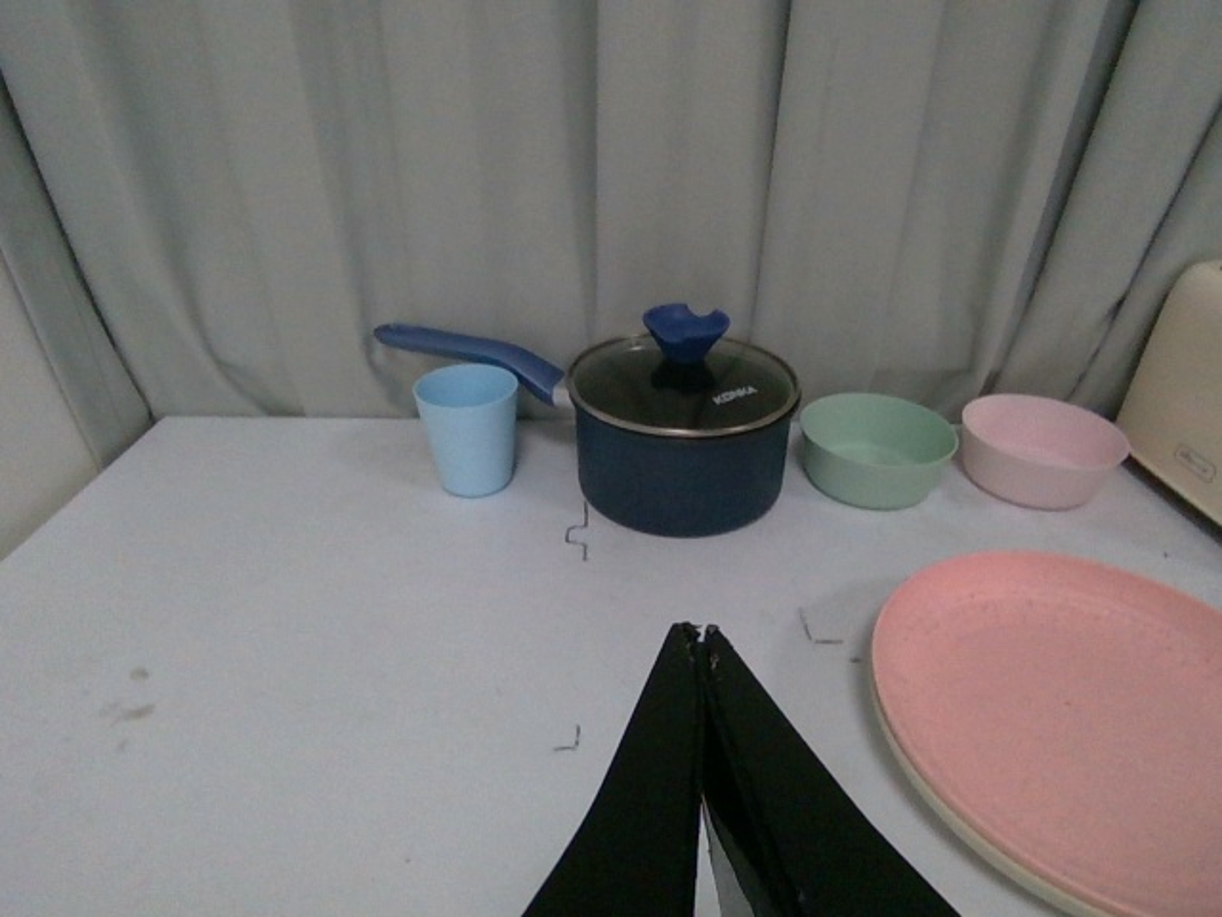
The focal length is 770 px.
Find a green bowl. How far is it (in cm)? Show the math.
Pixel: (898, 434)
Edges: (802, 451), (955, 451)
Apparent size = 955 − 802 = 153 px
Physical size ≈ 11.3 cm
Depth = focal length × physical size ÷ apparent size = 770 × 11.3 ÷ 153 = 56.9 cm
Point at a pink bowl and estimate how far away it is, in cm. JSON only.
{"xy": [1041, 438], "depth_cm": 62.9}
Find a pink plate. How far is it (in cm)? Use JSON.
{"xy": [1051, 682], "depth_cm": 41.8}
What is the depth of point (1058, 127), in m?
0.52
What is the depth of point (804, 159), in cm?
52.9
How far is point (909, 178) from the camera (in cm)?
53.9
